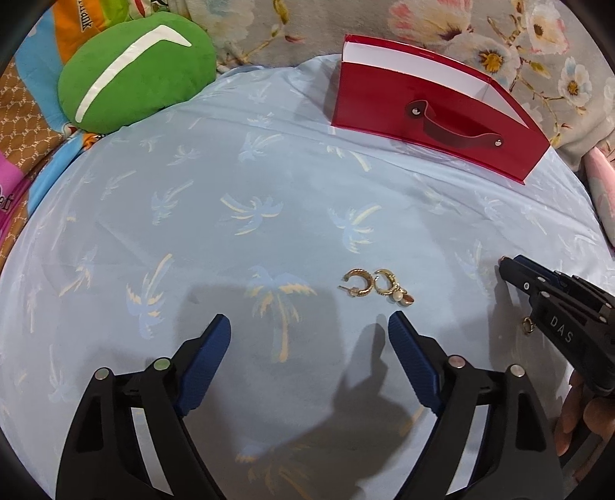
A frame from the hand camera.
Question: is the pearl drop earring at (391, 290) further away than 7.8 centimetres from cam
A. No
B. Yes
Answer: B

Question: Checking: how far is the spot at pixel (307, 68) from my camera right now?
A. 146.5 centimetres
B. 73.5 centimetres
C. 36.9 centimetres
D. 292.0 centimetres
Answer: C

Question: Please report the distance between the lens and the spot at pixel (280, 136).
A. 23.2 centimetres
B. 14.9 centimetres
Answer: A

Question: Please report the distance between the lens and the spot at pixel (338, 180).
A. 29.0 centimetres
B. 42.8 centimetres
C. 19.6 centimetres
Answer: C

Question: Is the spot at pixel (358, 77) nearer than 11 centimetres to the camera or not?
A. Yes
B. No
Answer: B

